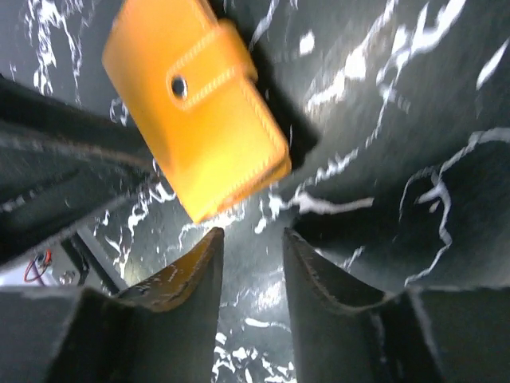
The orange card holder at [179, 67] lies roughly 8.2 cm from the fingertips.
